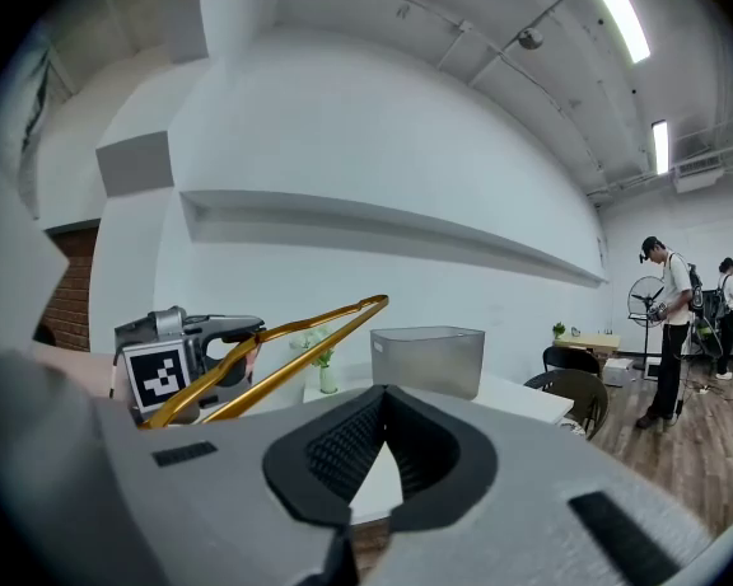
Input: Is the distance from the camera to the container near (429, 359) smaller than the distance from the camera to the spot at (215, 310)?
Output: Yep
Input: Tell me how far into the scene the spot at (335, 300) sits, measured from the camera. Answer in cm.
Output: 82.8
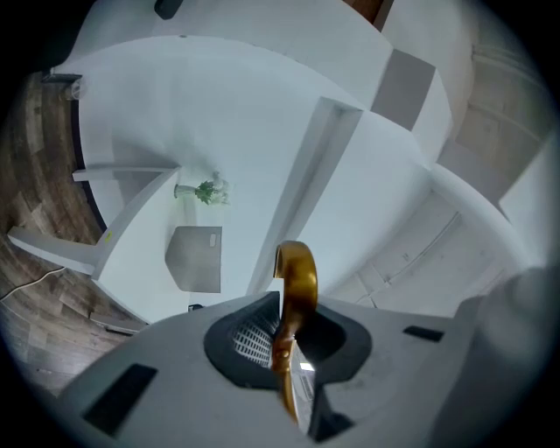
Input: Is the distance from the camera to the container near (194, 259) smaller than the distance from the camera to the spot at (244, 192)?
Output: Yep
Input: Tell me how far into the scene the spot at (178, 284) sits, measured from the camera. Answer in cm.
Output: 55.2
